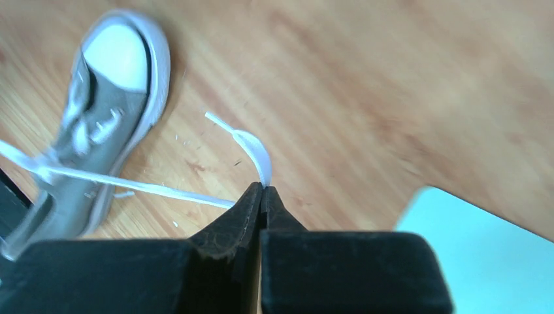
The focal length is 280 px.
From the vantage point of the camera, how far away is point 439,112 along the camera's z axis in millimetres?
233

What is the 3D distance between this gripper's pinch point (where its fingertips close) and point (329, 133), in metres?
0.126

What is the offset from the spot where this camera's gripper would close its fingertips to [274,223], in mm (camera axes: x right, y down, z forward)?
(6, 4, -59)

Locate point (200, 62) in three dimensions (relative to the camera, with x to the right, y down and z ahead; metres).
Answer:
(-0.070, -0.089, 0.269)

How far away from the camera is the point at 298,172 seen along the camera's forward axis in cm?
26.8

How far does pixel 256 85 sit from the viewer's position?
26.1 centimetres

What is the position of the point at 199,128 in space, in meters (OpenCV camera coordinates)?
(-0.075, -0.027, 0.282)

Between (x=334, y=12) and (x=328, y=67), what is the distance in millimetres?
45

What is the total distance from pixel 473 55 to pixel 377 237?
9.99 inches

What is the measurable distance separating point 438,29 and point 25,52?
416 mm

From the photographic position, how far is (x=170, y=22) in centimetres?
26.8

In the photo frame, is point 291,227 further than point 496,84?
No

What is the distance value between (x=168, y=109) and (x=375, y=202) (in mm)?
223

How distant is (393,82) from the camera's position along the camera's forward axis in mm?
237

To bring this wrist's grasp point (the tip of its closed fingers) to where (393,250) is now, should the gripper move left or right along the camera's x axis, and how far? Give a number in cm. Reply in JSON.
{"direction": "right", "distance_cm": 2.0}

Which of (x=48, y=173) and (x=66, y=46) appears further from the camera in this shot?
(x=66, y=46)

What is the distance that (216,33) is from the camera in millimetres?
260

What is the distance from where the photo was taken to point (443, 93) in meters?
0.230

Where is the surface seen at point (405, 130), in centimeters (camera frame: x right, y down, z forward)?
(11.4, -2.2, 24.2)

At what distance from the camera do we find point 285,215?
0.323 feet

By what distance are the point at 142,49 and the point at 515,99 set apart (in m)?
0.309

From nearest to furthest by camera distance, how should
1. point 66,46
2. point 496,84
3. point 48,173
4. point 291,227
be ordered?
1. point 291,227
2. point 496,84
3. point 48,173
4. point 66,46

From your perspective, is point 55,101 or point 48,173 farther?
point 55,101

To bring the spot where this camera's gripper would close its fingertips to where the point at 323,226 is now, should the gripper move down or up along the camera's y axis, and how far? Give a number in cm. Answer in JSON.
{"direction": "down", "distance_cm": 5.1}

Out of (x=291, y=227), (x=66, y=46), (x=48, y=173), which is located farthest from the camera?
(x=66, y=46)

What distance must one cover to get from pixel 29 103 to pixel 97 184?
144mm

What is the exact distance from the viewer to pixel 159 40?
247 millimetres
